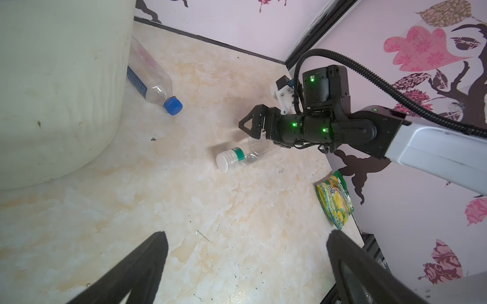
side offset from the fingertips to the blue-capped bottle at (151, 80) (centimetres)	17.1 to the left
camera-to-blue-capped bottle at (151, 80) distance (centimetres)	31.3
